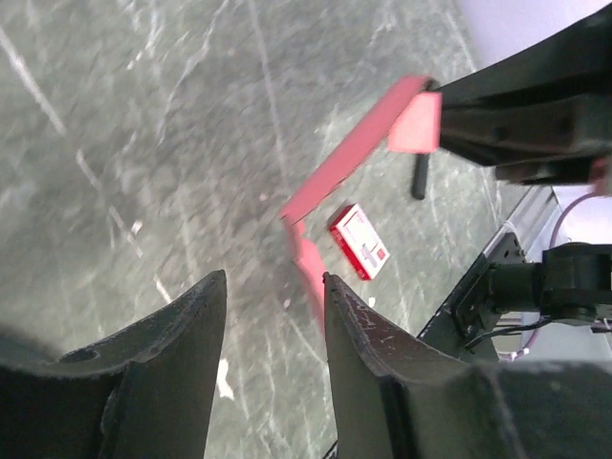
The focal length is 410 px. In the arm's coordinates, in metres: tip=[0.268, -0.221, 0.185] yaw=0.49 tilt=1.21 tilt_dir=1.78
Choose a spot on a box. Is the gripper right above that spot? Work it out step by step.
Box: at (353, 231)
Going straight down, the gripper lands at: (132, 301)
Offset right in the image ≈ 0.197 m
Offset up in the image ≈ 0.075 m
Image right, in the arm's axes = (cos(yaw), sin(yaw)) = (cos(0.49), sin(0.49)) = (0.882, 0.471)
Image up, in the arm's axes = (-sin(yaw), cos(yaw)) = (-0.471, 0.882)
Move = offset right × image right + offset up × image up = 0.197 × (0.882, 0.471) + 0.075 × (-0.471, 0.882) = (0.138, 0.159) m
New position = tip + move = (0.268, -0.221) + (0.138, 0.159) = (0.406, -0.062) m
Length of the move = √(0.138² + 0.159²) = 0.211 m
Lined up (within 0.02 m)? 0.211 ≥ 0.02, so no
